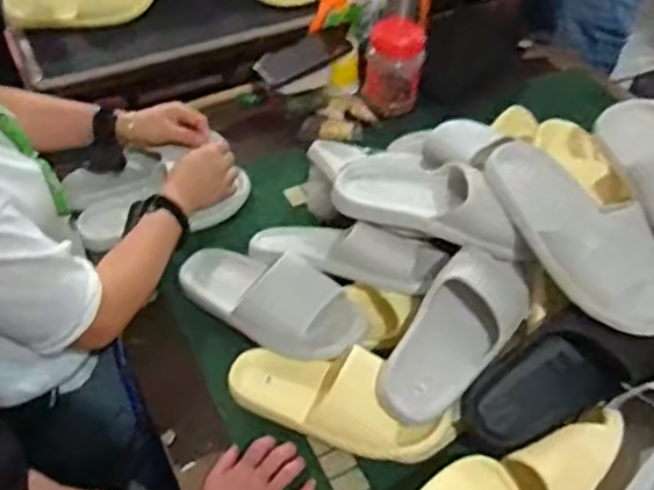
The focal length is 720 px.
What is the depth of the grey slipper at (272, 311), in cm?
92.1
